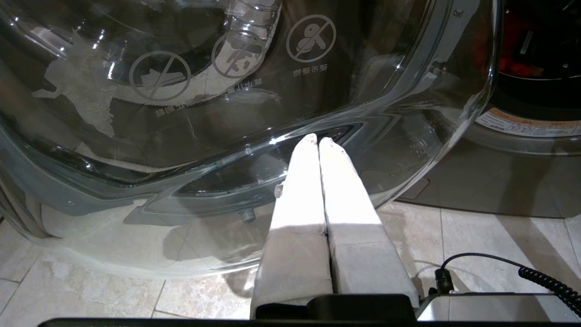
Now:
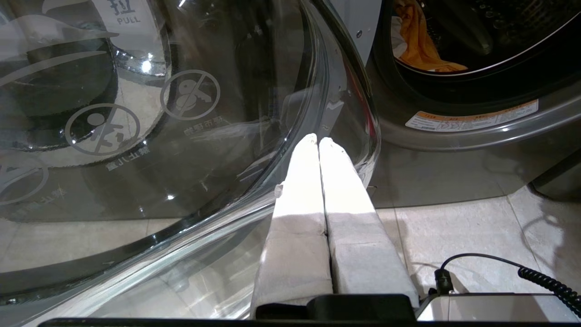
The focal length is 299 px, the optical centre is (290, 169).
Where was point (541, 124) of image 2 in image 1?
out of view
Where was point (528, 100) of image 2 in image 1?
out of view
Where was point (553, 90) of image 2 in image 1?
out of view
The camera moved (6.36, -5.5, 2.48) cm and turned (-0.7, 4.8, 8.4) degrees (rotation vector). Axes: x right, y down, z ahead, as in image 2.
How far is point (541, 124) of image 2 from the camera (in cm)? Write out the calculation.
Match in image 1: out of view, so can't triangulate
Depth by eye: about 45.3 cm
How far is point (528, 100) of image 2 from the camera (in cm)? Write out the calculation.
Match in image 1: out of view, so can't triangulate
Depth by eye: about 45.7 cm
